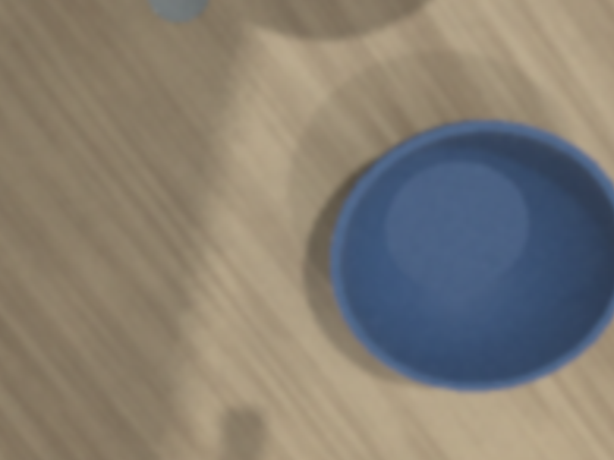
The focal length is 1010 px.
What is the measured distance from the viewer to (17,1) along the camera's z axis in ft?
1.036

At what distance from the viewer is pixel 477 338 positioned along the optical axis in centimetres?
35.3

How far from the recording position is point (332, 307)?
36.2cm

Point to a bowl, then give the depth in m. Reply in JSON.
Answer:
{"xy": [480, 256], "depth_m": 0.356}

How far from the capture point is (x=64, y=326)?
1.171ft

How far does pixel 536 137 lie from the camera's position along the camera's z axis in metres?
0.312

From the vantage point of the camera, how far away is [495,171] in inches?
13.62

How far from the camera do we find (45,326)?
1.169 ft

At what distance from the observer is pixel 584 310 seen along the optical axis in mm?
341
